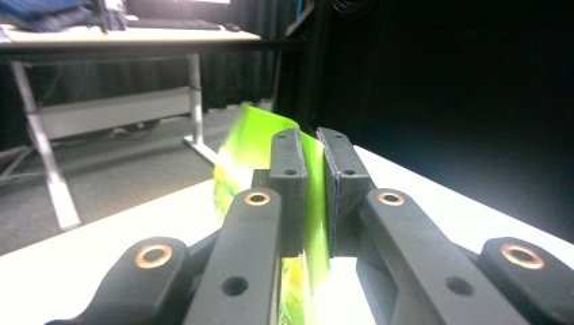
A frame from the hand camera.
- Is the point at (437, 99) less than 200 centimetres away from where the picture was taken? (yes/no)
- yes
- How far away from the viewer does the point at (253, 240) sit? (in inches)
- The depth is 2.4 inches.
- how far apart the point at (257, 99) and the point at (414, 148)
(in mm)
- Approximately 1654 millimetres.
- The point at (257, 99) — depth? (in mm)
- About 2524 millimetres.
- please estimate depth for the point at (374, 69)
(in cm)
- 118.5 centimetres, roughly.
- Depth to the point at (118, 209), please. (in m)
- Approximately 1.305 metres.
